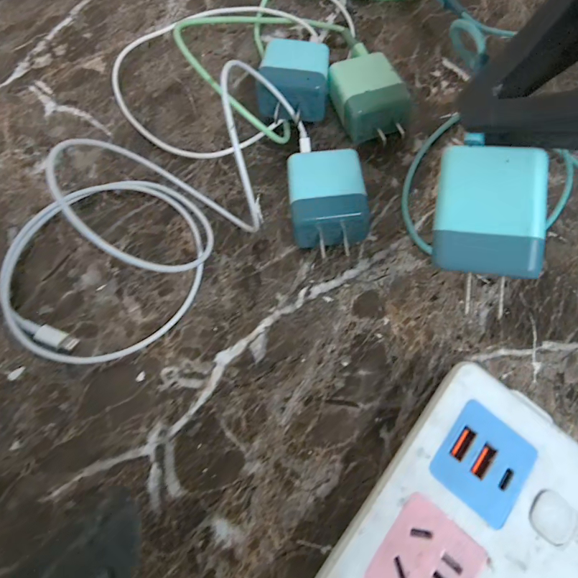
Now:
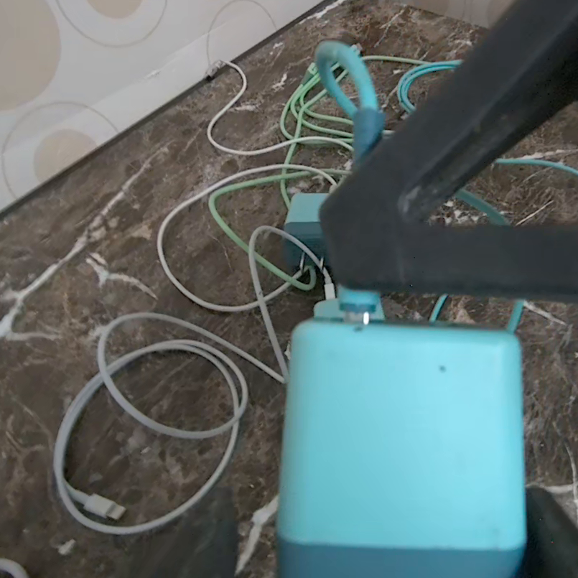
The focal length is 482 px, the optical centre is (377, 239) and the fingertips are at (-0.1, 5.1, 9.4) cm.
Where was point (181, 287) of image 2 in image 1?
[140, 127]
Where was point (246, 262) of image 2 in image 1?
[217, 107]
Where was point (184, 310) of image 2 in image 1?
[143, 152]
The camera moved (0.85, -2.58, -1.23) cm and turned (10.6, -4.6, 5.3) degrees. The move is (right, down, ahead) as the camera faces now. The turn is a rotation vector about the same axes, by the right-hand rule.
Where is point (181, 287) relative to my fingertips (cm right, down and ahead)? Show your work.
Match in image 1: (140, 127)
Lens distortion: small, but non-square pixels can throw off triangulation
Depth ≈ 32.5 cm
Right of the camera ≈ -13.3 cm
Down from the camera ≈ 3.0 cm
Offset = (right, down, depth) - fingertips = (-13.3, 3.0, 32.5) - (-0.1, 5.1, 9.4) = (-13.2, -2.1, 23.1) cm
Between the fingers? no
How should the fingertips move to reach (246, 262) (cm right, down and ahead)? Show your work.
Match in image 1: (217, 107)
Lens distortion: small, but non-square pixels can throw off triangulation
Depth ≈ 33.9 cm
Right of the camera = (x - centre x) · depth / focal length = (246 - 377) · 33.9 / 482 = -9.2 cm
Down from the camera = (y - centre y) · depth / focal length = (262 - 239) · 33.9 / 482 = 1.6 cm
Offset = (right, down, depth) - fingertips = (-9.2, 1.6, 33.9) - (-0.1, 5.1, 9.4) = (-9.1, -3.5, 24.5) cm
Between the fingers? no
